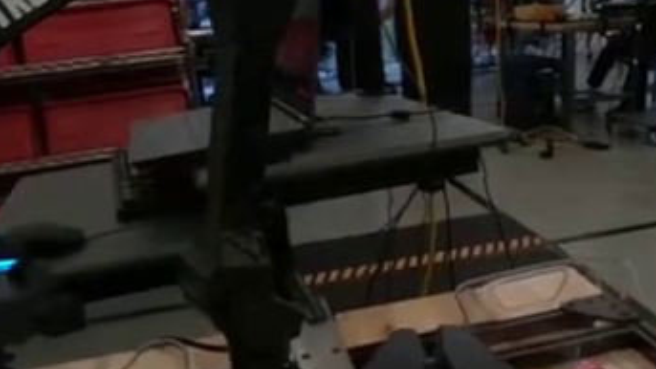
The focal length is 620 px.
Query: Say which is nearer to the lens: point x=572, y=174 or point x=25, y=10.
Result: point x=25, y=10
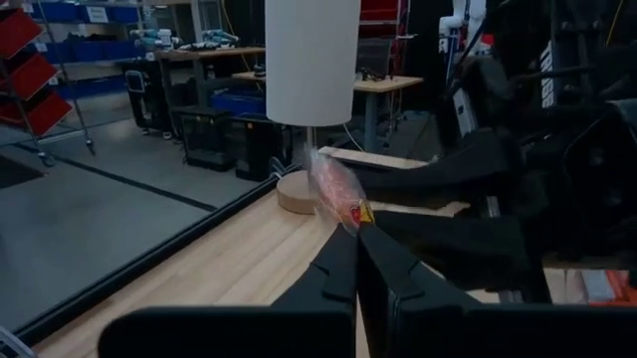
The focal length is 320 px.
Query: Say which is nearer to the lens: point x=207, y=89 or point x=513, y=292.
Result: point x=513, y=292
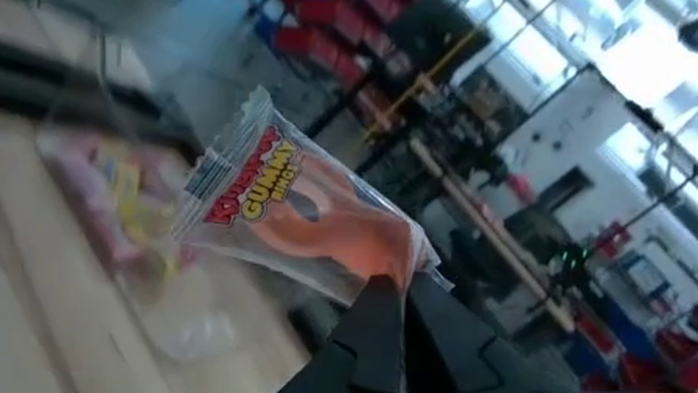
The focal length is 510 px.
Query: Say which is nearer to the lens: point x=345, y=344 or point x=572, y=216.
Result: point x=345, y=344
